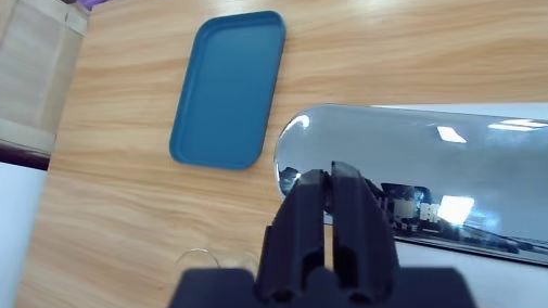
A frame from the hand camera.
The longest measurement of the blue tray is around 9.4 inches.
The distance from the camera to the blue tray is 18.8 inches.
